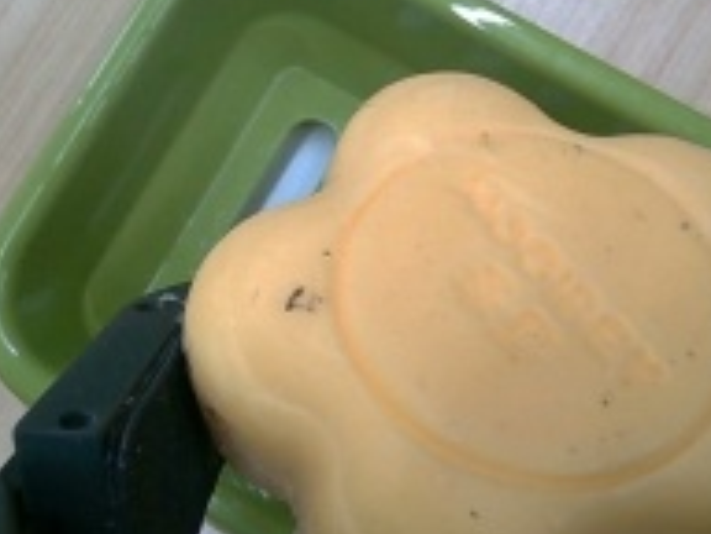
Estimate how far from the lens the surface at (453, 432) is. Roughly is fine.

About 6 centimeters

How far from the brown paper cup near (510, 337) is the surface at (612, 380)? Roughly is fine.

I'd need a view that shows the brown paper cup, and this one doesn't.

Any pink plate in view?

No

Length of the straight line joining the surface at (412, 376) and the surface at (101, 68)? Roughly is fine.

About 9 centimeters

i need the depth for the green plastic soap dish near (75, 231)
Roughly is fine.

About 13 centimeters

